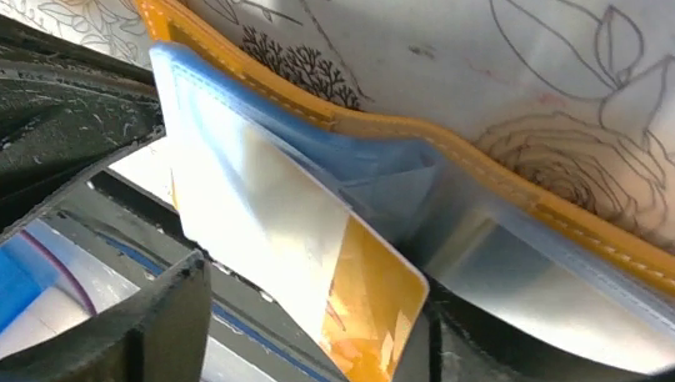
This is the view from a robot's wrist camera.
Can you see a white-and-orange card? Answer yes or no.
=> Yes
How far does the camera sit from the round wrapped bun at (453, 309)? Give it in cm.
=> I'd need a view that shows the round wrapped bun, and this one doesn't.
